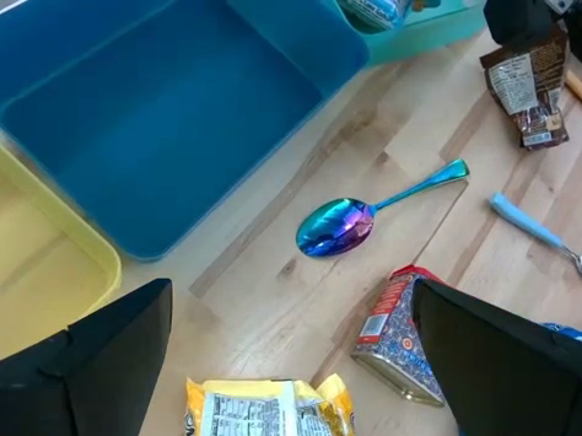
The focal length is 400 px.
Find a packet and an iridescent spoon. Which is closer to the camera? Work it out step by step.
Packet: pixel (527, 73), depth ≈ 41.2 cm
Iridescent spoon: pixel (335, 229), depth ≈ 32.4 cm
Depths: 32.4 < 41.2
Closer to the camera: iridescent spoon
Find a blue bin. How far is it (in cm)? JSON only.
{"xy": [147, 92], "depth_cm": 33.5}
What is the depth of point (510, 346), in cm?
7.1
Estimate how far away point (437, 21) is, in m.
0.390
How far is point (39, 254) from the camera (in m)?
0.276
